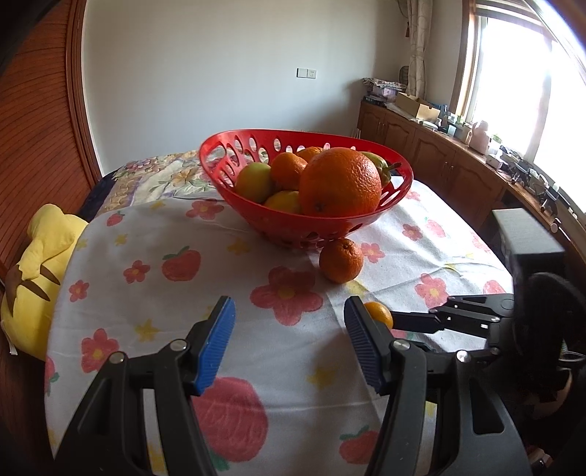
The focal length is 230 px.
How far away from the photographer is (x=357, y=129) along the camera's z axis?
200.1 centimetres

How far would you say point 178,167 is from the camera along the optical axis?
96.7 cm

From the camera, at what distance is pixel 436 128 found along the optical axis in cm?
123.2

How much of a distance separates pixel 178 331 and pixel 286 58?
2.008m

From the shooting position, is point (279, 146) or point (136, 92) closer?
point (279, 146)

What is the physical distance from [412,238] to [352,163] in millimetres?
188

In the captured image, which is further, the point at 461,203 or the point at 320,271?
the point at 461,203

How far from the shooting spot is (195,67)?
1.247 m

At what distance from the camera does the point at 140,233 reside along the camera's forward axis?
0.263m

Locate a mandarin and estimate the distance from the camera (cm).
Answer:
[341,260], 21.1 cm

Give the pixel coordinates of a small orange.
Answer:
(381, 313)

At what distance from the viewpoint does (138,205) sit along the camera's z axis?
30.6 cm

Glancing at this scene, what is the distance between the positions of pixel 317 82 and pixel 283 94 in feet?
1.082

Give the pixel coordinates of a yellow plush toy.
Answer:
[37,264]

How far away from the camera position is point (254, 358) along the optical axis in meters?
0.170

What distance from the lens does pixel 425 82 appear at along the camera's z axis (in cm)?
134.2

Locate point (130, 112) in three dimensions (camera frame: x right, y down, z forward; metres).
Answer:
(-1.354, -1.090, 1.290)

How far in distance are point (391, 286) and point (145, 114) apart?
2.080m

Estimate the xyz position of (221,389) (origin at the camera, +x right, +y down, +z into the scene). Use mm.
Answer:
(-56, 118, 147)

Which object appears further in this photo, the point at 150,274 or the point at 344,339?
the point at 150,274

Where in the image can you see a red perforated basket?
(293, 131)
